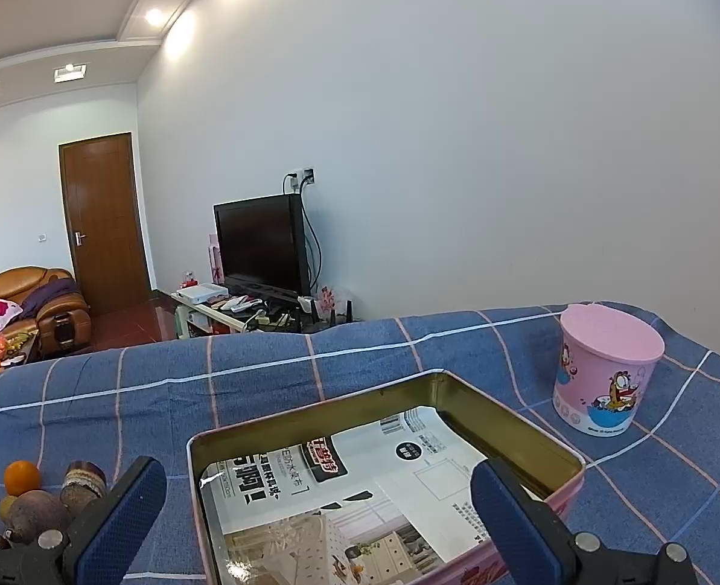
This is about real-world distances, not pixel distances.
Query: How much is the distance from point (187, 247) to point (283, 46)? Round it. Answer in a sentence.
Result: The real-world distance between point (187, 247) and point (283, 46) is approximately 1.9m.
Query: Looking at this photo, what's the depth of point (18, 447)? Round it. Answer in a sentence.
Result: The distance from the camera to point (18, 447) is 0.2m.
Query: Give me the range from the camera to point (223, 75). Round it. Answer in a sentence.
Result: Looking through the camera, point (223, 75) is about 2.0m away.
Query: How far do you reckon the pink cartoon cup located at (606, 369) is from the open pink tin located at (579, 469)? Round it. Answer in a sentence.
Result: The pink cartoon cup located at (606, 369) and the open pink tin located at (579, 469) are 0.1m apart.
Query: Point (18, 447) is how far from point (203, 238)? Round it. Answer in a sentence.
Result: The estimated distance from point (18, 447) to point (203, 238) is 2.6m.
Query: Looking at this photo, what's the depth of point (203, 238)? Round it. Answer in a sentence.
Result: The distance from the camera to point (203, 238) is 2.6m.
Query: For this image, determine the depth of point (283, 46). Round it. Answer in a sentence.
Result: Seen from the camera, point (283, 46) lies at a depth of 1.6m.
